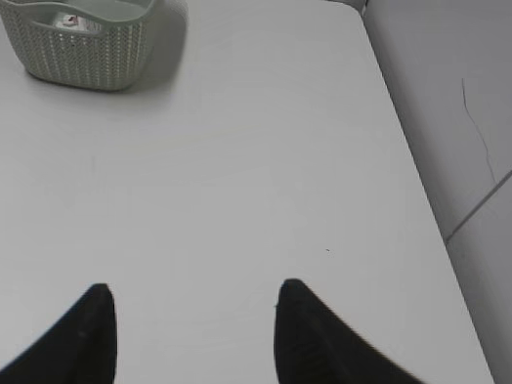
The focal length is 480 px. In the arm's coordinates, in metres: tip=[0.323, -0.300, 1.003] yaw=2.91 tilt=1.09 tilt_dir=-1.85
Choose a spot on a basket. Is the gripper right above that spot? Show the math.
Basket: at (103, 54)
Spot straight below the gripper: below the image
Gap right in the image ≈ -0.070 m
Gap up in the image ≈ 0.345 m
Image right, in the arm's axes = (cos(yaw), sin(yaw)) = (cos(2.91), sin(2.91)) = (-0.973, 0.230)
Image up, in the arm's axes = (-sin(yaw), cos(yaw)) = (-0.230, -0.973)
Move = gap right * image right + gap up * image up = -0.070 * (-0.973, 0.230) + 0.345 * (-0.230, -0.973) = (-0.011, -0.352) m
Target = tip + move = (0.323, -0.300) + (-0.011, -0.352) = (0.312, -0.652) m
Distance to move = sqrt((-0.011)^2 + (-0.352)^2) = 0.352 m
Lined up (within 0.02 m)? 0.352 >= 0.02, so no
